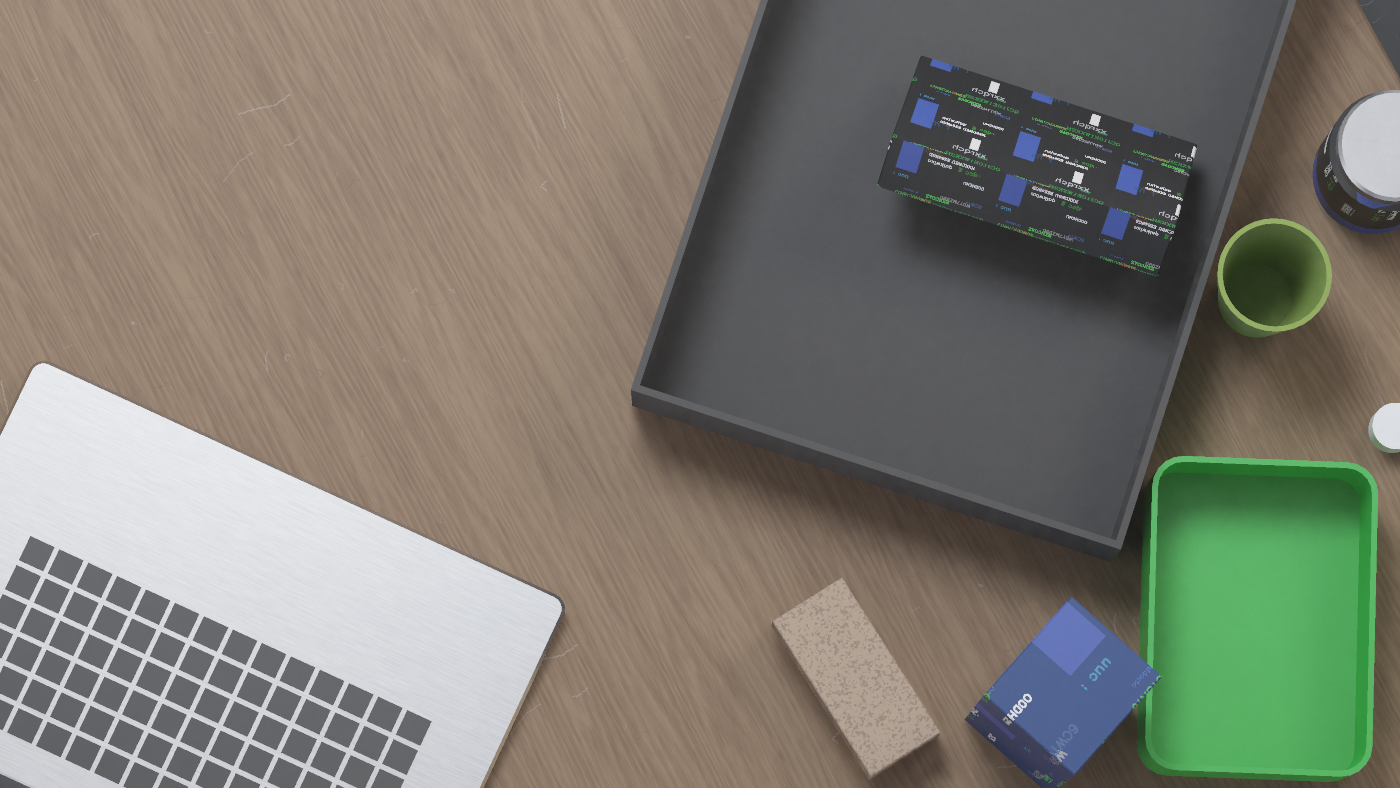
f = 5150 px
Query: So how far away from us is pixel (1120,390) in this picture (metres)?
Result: about 3.1 m
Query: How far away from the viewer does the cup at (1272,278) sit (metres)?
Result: about 3.1 m
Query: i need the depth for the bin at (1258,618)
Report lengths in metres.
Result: about 3.1 m
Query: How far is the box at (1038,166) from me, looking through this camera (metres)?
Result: about 3.0 m
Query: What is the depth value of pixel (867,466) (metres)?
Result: about 3.0 m
